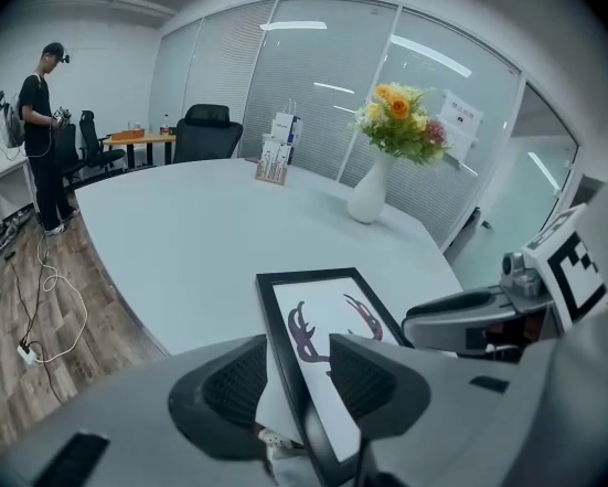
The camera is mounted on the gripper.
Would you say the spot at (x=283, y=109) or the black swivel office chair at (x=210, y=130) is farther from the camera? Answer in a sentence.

The spot at (x=283, y=109) sits farther back.

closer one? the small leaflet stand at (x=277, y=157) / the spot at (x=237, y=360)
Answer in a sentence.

The spot at (x=237, y=360) is nearer the lens.

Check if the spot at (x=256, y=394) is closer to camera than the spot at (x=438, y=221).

Yes.

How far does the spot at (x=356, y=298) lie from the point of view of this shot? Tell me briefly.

Maybe 205 millimeters.

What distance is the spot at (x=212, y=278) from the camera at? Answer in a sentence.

The camera is 175 millimeters from the spot at (x=212, y=278).

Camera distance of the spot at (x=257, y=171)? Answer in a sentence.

Its depth is about 529 millimeters.

